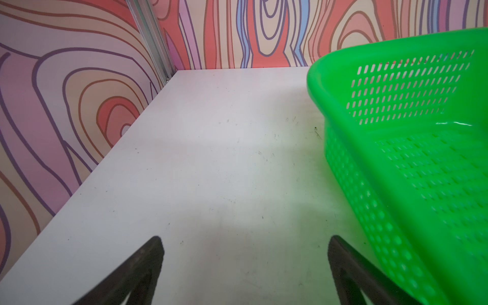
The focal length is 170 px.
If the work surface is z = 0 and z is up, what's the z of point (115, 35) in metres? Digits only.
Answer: 0.102
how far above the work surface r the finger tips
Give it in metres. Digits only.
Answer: 0.068
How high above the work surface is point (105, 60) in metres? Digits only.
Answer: 0.079
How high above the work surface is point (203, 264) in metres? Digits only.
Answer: 0.000
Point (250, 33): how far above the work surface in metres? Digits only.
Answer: 0.056
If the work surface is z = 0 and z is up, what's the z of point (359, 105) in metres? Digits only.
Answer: 0.042
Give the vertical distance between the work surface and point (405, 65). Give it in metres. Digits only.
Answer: 0.077
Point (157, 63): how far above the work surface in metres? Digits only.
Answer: 0.023
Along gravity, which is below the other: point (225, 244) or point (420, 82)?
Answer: point (225, 244)
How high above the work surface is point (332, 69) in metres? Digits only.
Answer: 0.089
